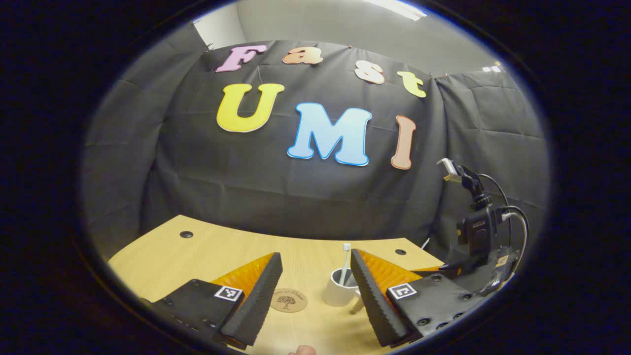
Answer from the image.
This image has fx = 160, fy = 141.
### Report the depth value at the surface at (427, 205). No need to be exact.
35 inches or so.

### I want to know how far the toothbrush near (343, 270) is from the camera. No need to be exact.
Somewhere near 13 inches.

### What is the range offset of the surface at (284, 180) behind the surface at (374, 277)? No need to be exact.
Just about 26 inches.

